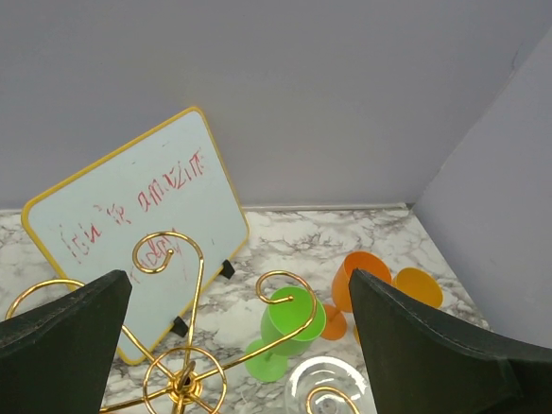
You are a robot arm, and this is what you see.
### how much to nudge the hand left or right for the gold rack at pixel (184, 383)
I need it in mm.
left 43 mm

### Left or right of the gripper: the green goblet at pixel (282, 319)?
right

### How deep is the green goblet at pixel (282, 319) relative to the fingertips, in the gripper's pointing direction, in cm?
approximately 16.3 cm

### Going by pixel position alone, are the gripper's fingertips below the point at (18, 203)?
yes

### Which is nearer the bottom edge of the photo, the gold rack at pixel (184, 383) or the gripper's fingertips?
the gold rack at pixel (184, 383)

